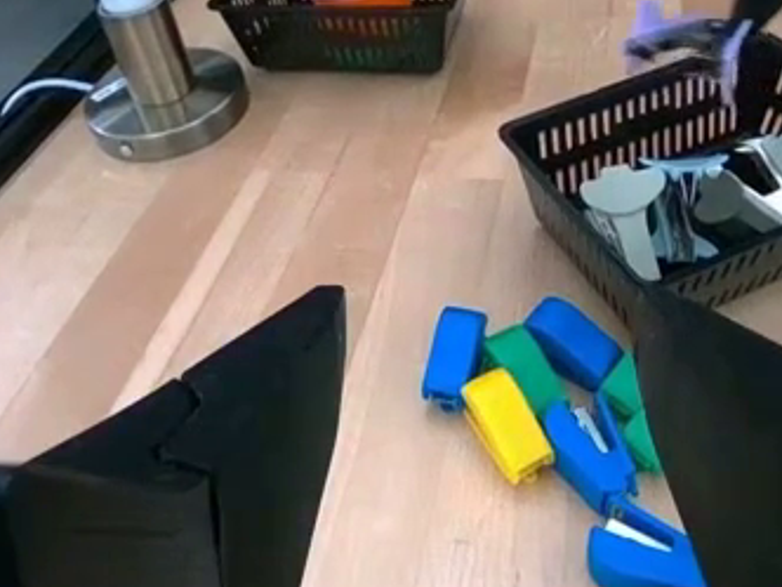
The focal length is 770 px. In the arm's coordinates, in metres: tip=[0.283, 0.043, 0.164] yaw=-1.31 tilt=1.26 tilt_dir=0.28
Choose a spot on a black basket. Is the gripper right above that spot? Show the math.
Black basket: at (297, 36)
Where the gripper would land: below the picture
Gap right in the picture: about -0.097 m
Gap up in the picture: about 0.367 m
Picture right, in the arm's axes = (cos(yaw), sin(yaw)) = (cos(-1.31), sin(-1.31)) = (0.258, -0.966)
Picture up, in the arm's axes = (-sin(yaw), cos(yaw)) = (0.966, 0.258)
Move = gap right * picture right + gap up * picture up = -0.097 * (0.258, -0.966) + 0.367 * (0.966, 0.258) = (0.329, 0.188) m
New position = tip + move = (0.283, 0.043) + (0.329, 0.188) = (0.612, 0.231) m
Distance to move = sqrt(0.329^2 + 0.188^2) = 0.379 m
Lined up (within 0.02 m)? 0.379 >= 0.02, so no
